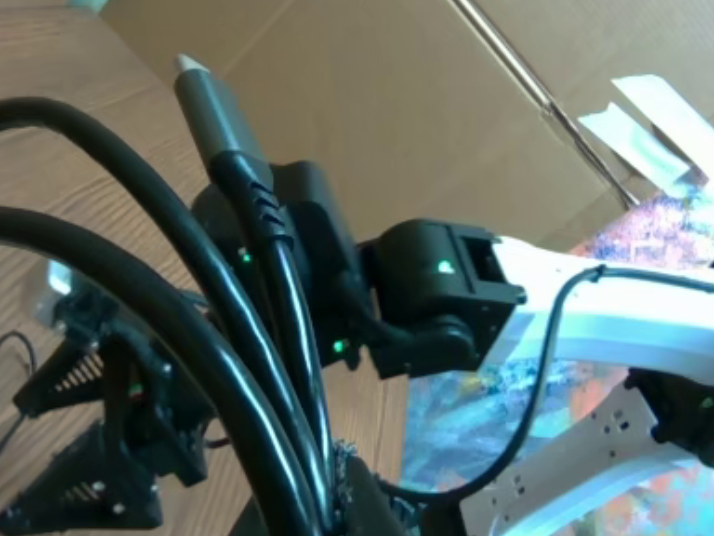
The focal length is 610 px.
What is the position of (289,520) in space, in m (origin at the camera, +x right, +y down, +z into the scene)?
(-0.008, 0.029, 0.069)

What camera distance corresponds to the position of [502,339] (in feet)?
1.129

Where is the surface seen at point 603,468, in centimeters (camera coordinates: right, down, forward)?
(18.6, 15.1, 46.4)

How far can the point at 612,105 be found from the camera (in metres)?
0.923

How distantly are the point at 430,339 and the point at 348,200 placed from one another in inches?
28.90

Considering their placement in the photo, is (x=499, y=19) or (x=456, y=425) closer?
(x=499, y=19)

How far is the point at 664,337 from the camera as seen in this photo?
1.241 ft

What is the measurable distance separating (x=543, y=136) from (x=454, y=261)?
2.261 ft

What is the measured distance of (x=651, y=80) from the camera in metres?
0.903

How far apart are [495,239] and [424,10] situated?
0.639 meters

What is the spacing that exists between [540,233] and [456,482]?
0.587 m

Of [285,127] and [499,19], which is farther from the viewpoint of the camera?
[285,127]

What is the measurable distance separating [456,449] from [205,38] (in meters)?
0.916

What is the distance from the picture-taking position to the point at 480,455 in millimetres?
1251

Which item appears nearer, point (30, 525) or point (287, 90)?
point (30, 525)

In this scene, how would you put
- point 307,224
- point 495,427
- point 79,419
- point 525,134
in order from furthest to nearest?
point 495,427
point 525,134
point 79,419
point 307,224

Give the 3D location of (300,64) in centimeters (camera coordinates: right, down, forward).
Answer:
(-9.0, -32.3, 95.5)

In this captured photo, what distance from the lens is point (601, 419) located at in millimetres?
479

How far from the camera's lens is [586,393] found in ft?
3.731

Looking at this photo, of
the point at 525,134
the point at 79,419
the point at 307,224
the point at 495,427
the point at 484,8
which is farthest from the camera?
the point at 495,427

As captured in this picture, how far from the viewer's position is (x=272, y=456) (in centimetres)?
7.3

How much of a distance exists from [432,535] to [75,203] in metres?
0.502

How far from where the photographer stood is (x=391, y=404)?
0.926 m
